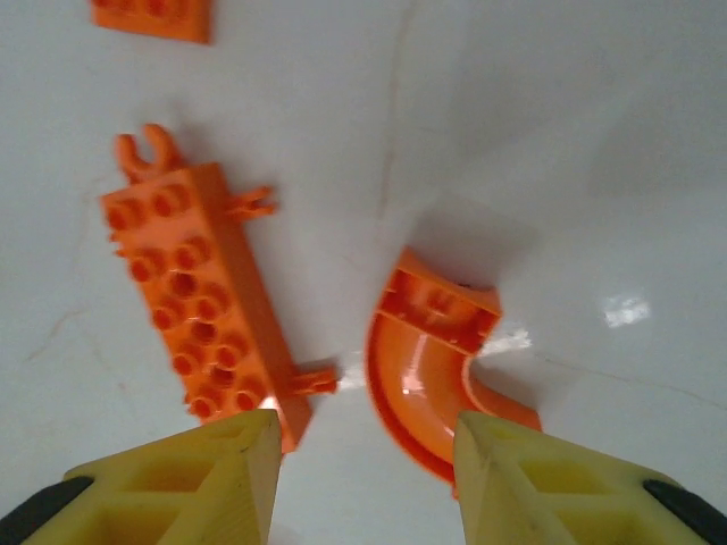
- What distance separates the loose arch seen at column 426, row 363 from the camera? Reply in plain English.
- Relative to the camera, the loose arch seen at column 426, row 363 sits at a depth of 13.6 centimeters.
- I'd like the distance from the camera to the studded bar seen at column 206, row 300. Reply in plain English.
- The z-distance from the camera to the studded bar seen at column 206, row 300 is 13.5 centimeters.
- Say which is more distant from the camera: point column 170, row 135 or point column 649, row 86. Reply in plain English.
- Out of point column 170, row 135 and point column 649, row 86, the one further from the camera is point column 170, row 135.
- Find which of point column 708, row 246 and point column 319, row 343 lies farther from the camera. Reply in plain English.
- Of point column 708, row 246 and point column 319, row 343, the one sitting further away is point column 319, row 343.
